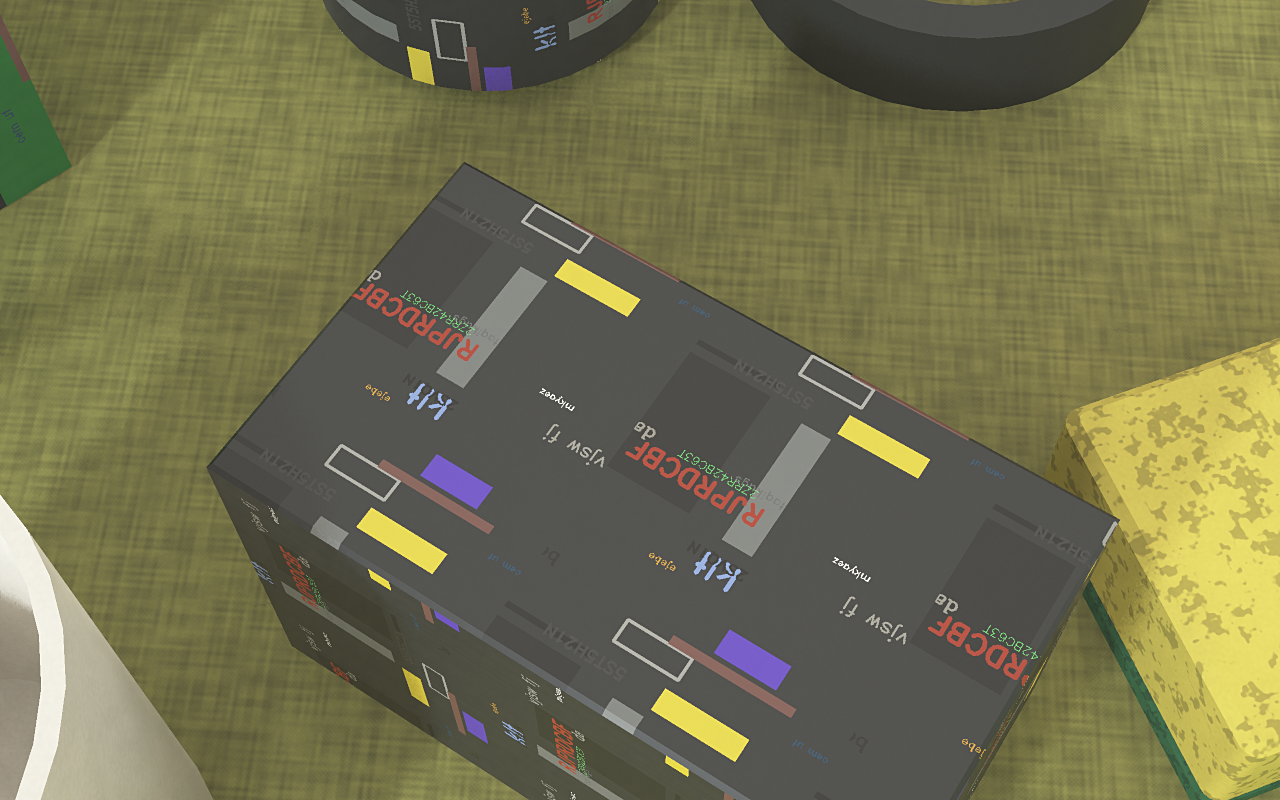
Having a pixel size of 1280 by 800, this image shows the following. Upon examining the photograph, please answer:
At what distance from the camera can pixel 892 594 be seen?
26.6 cm

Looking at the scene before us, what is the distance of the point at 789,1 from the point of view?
1.292 feet

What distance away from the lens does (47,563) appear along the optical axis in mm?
247

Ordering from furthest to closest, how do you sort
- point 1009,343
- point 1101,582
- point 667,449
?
point 1009,343, point 1101,582, point 667,449

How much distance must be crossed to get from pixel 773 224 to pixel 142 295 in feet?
0.419

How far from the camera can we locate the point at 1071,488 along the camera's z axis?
0.333 metres

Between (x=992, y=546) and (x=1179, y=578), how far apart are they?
0.187 feet

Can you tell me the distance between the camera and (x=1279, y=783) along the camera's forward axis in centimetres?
32.4

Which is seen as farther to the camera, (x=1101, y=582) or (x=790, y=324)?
(x=790, y=324)

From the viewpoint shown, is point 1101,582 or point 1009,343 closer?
point 1101,582

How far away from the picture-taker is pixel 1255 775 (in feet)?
1.014

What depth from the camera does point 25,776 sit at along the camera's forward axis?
0.228 metres

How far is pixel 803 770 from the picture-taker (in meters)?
0.254

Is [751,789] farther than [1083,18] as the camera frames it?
No

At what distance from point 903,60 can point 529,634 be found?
0.570 feet

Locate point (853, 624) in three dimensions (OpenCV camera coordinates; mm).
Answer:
(30, 31, 264)

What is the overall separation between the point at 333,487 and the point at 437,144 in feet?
0.450

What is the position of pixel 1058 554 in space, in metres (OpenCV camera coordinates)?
(0.059, 0.022, 0.269)

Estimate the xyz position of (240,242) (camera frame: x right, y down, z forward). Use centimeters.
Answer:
(-8.1, -3.2, 38.4)

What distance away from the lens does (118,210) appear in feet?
1.273

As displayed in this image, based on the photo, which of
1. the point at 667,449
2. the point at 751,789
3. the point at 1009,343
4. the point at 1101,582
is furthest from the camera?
the point at 1009,343

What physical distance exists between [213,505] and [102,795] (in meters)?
0.114

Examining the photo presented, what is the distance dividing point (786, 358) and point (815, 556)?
0.033 m
